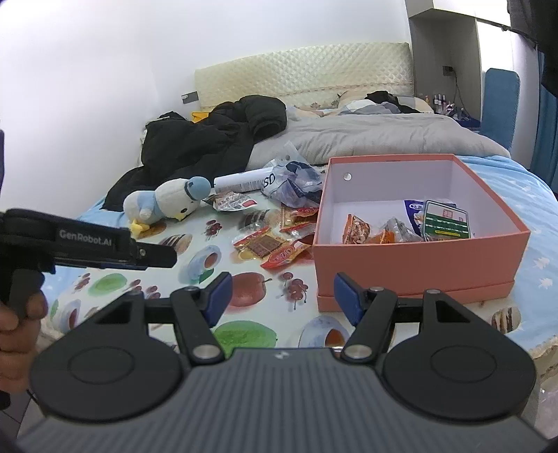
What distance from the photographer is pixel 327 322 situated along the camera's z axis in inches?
13.08

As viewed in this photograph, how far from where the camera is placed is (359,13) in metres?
1.555

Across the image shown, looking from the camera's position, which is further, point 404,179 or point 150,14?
point 150,14

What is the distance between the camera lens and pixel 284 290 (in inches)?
15.87

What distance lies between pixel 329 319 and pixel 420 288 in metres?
0.131

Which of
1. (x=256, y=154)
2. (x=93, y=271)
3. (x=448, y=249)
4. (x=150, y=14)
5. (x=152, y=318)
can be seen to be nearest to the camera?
(x=152, y=318)

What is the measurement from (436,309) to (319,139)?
2.796 ft

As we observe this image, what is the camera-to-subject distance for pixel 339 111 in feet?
4.566

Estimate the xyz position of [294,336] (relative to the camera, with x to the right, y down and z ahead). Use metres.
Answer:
(0.016, 0.160, 0.319)

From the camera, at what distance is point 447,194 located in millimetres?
536

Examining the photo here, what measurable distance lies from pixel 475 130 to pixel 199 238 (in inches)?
77.00

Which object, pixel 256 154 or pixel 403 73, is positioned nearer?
pixel 256 154

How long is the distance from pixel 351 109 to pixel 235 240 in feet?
3.581

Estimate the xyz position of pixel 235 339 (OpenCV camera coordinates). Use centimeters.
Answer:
(-6.4, 17.0, 32.5)

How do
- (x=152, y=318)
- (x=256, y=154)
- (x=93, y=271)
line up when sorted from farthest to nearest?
(x=256, y=154) > (x=93, y=271) > (x=152, y=318)

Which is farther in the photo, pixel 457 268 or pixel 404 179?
pixel 404 179

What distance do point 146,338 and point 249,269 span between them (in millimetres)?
416

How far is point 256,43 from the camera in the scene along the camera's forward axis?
180.0 cm

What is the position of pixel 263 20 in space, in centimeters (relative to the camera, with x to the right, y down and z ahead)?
(-15.9, -162.3, 169.1)

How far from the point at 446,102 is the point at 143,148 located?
2.209 meters

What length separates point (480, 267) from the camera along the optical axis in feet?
0.835

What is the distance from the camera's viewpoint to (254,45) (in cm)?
181.1

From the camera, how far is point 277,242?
0.523 meters
